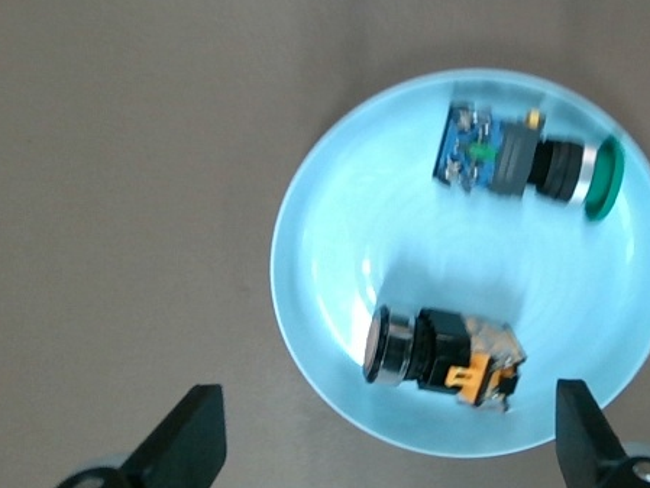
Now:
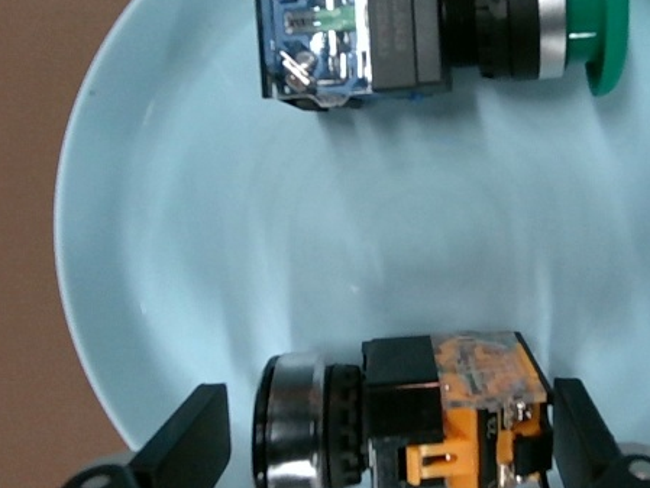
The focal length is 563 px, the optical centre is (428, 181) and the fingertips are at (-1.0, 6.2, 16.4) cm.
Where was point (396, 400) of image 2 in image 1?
[450, 343]
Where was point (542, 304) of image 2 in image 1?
[522, 311]
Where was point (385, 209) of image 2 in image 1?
[456, 240]
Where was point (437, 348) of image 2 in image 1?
[466, 320]
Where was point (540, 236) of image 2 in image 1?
[533, 277]
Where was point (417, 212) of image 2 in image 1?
[472, 247]
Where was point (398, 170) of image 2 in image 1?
[470, 222]
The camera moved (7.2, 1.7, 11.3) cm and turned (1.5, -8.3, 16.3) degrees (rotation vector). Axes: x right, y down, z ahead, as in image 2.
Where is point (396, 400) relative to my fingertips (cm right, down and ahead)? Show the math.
Same point in image 1: (450, 343)
Lens distortion: small
Without the rotation = (450, 343) rotated by (-1.5, 8.3, -16.3) degrees = (581, 338)
Disparity in x = 581 - 396 = 185 px
Pixels from centre = 581 - 428 = 153 px
Depth = (focal length * move right - pixels from centre * move ahead) / disparity = (563 * 7.2 - 153 * 11.3) / 185 = (4053.6 - 1728.9) / 185 = 2324.7 / 185 = 12.6 cm
Right of the camera = (x - centre x) * depth / focal length = (396 - 428) * 12.6 / 563 = -0.7 cm
Down from the camera = (y - centre y) * depth / focal length = (400 - 181) * 12.6 / 563 = 4.9 cm
Offset = (right, down, depth) - fingertips = (-0.7, 4.9, 12.6) - (-1.0, 6.2, 16.4) = (0.3, -1.3, -3.8) cm
Is that point where the fingertips would close? maybe
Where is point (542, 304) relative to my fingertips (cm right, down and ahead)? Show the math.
Same point in image 1: (522, 311)
Lens distortion: small
Without the rotation = (522, 311) rotated by (-1.5, 8.3, -16.3) degrees = (645, 287)
Disparity in x = 645 - 542 = 103 px
Pixels from centre = 645 - 428 = 217 px
Depth = (focal length * move right - pixels from centre * move ahead) / disparity = (563 * 7.2 - 217 * 11.3) / 103 = (4053.6 - 2452.1) / 103 = 1601.5 / 103 = 15.5 cm
Right of the camera = (x - centre x) * depth / focal length = (542 - 428) * 15.5 / 563 = 3.1 cm
Down from the camera = (y - centre y) * depth / focal length = (304 - 181) * 15.5 / 563 = 3.4 cm
Offset = (right, down, depth) - fingertips = (3.1, 3.4, 15.5) - (-1.0, 6.2, 16.4) = (4.1, -2.8, -0.9) cm
Is that point where the fingertips would close? no
